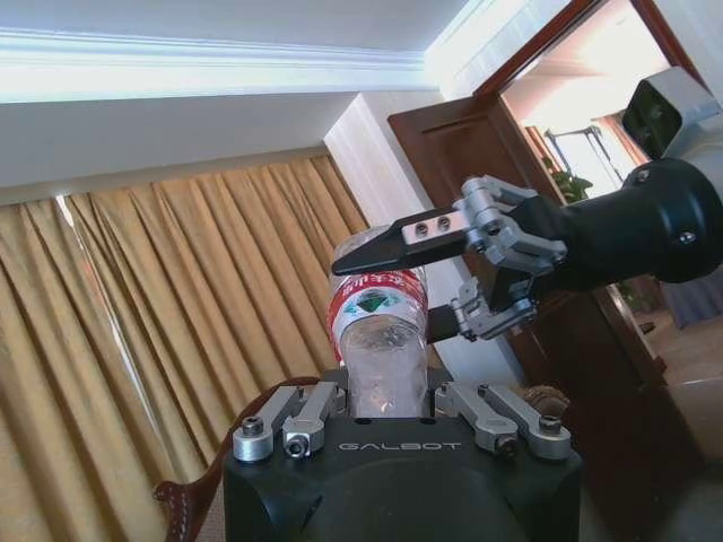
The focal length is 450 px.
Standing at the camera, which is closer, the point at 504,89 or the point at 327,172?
the point at 504,89

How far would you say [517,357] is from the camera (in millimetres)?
2108

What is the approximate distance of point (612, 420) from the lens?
73.7 cm

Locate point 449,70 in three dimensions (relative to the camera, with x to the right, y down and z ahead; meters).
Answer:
(0.531, -1.276, 2.739)

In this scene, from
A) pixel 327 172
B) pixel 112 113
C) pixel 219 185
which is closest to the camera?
pixel 112 113

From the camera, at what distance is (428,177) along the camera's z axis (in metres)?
2.21

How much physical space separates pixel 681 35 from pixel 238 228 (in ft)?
7.48

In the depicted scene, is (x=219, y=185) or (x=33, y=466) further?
(x=219, y=185)

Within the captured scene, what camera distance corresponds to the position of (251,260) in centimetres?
258.8

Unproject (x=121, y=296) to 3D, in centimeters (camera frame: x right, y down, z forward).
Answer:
(-115.4, 9.5, 211.4)

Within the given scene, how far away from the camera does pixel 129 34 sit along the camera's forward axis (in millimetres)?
1642

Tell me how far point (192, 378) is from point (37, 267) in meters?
0.84

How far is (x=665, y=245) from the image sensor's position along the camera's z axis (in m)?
0.23

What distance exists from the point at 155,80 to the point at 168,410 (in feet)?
4.62

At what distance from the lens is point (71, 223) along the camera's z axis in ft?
6.93

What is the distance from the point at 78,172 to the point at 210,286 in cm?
82.0

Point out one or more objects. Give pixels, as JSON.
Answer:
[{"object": "bottle", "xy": [377, 340]}]

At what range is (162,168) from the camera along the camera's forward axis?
7.752 feet
